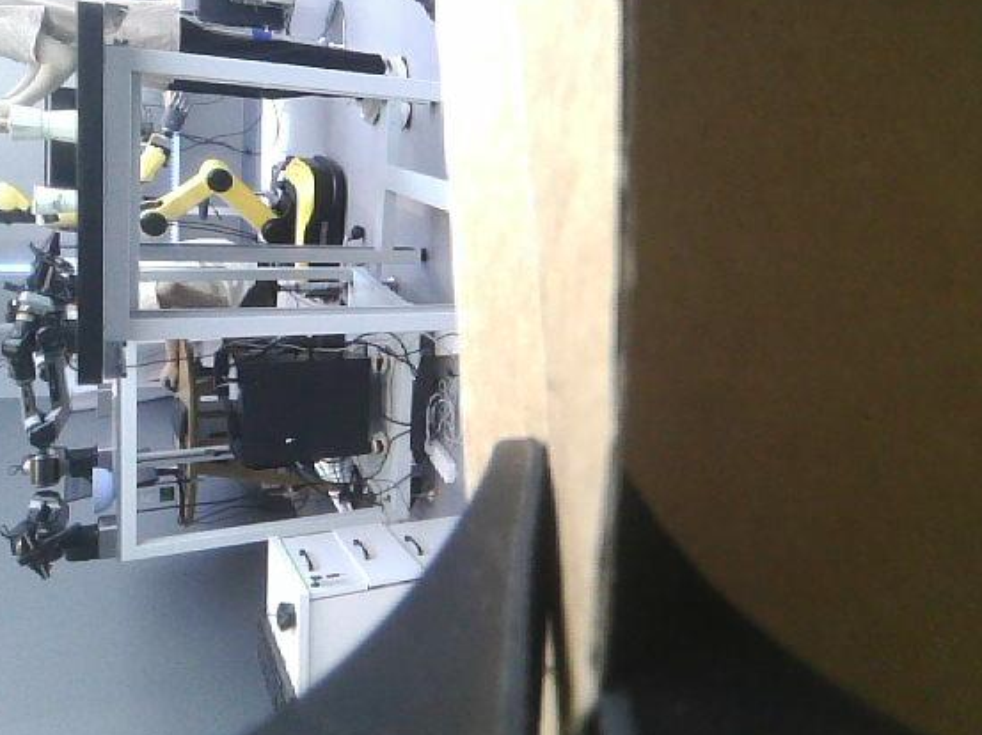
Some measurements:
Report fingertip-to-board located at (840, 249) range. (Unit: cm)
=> 5.1 centimeters
